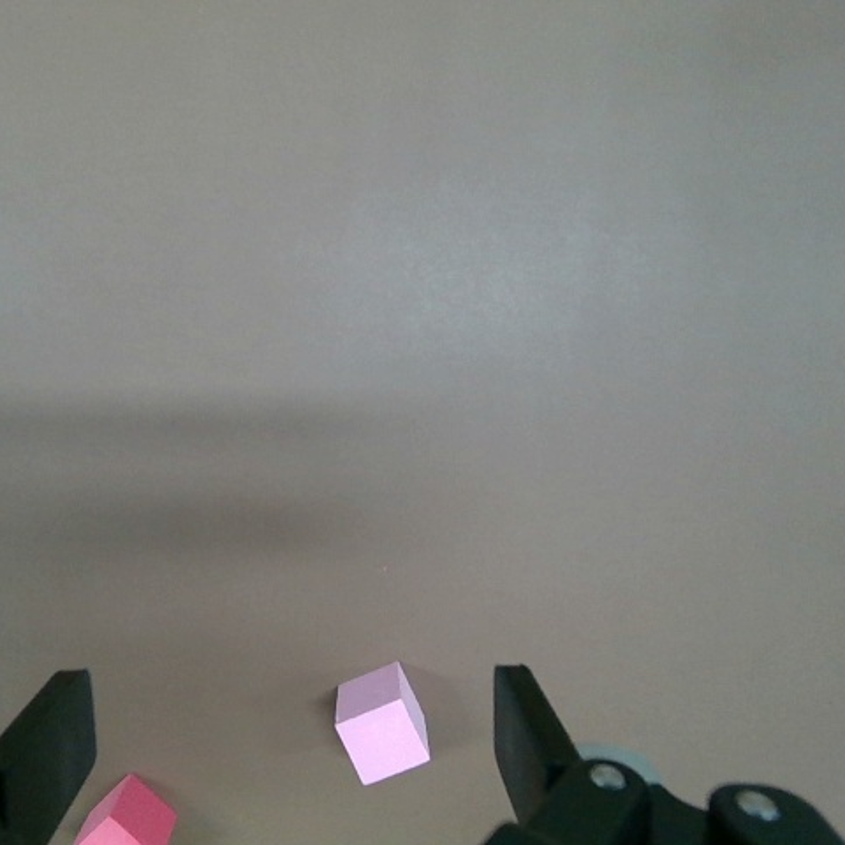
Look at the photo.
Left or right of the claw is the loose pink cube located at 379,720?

Right.

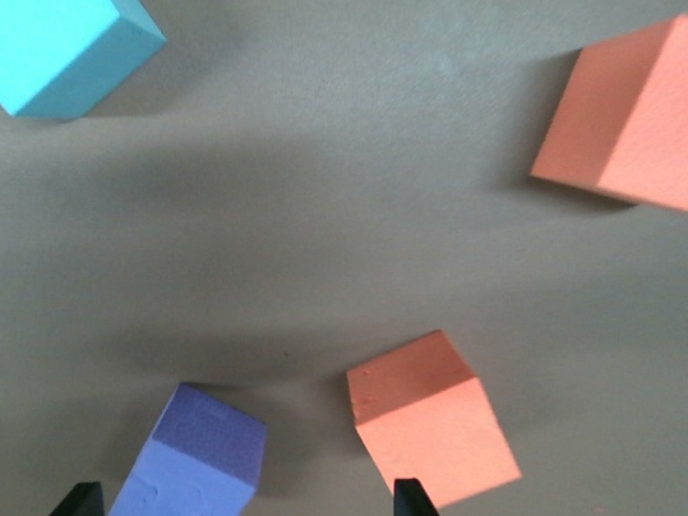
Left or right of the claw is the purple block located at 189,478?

Left.

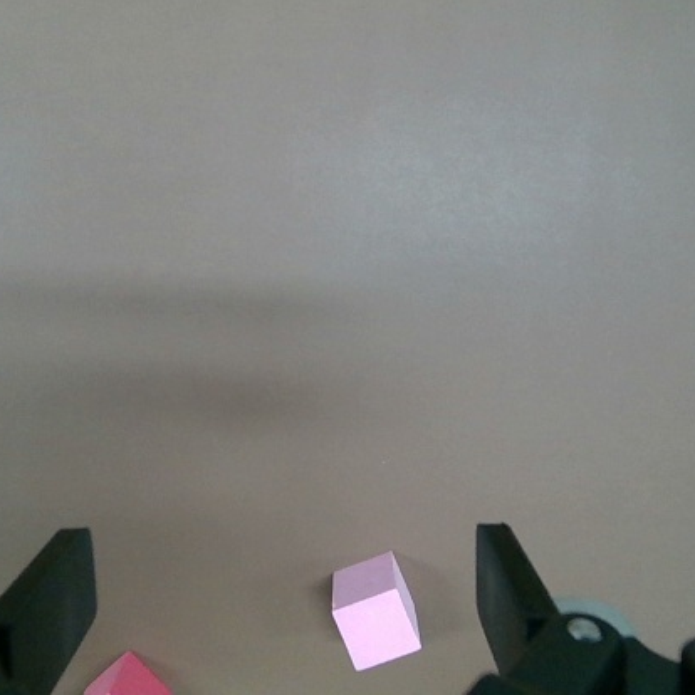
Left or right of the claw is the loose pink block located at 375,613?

Right.

